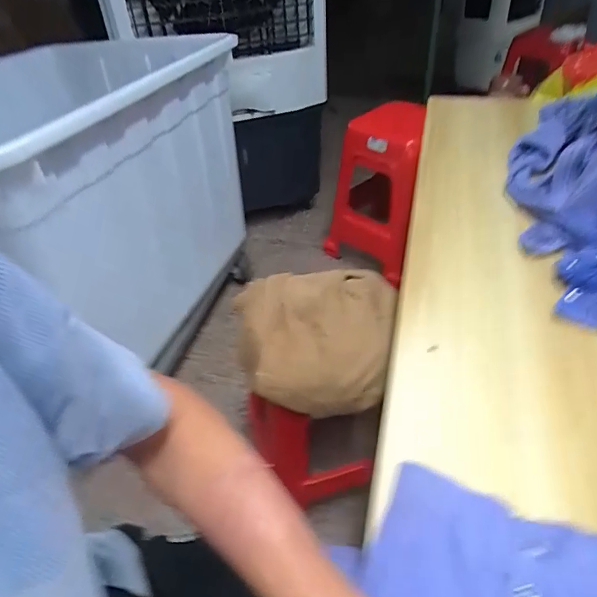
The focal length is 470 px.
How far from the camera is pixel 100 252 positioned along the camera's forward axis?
1216 millimetres

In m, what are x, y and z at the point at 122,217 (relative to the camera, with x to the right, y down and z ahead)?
(-0.454, -0.208, 1.198)

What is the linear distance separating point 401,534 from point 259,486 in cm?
14.2

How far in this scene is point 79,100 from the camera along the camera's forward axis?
128.6cm

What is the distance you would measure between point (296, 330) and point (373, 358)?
0.16 metres

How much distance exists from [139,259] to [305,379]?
0.66 metres

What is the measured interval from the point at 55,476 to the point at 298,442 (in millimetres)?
632

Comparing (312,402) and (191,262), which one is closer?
(312,402)

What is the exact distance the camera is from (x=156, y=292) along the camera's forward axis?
1303mm

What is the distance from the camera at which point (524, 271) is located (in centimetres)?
71.9

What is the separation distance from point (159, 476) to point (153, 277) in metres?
0.97

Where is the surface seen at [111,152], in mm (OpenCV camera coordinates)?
(-365, -284, 901)

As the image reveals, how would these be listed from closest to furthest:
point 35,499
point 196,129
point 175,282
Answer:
1. point 35,499
2. point 196,129
3. point 175,282

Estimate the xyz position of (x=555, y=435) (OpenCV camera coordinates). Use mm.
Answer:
(311, 166, 572)

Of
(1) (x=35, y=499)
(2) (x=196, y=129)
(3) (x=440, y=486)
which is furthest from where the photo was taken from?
(2) (x=196, y=129)

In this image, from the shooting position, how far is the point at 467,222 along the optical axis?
2.616 feet

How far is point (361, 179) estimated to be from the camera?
1.69 metres

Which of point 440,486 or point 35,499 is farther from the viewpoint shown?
point 440,486

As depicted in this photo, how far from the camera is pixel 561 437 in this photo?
0.56m

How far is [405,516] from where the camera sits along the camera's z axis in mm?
419

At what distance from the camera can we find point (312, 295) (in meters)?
0.96

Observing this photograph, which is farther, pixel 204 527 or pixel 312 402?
pixel 312 402

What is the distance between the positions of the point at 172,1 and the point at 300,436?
4.745 feet
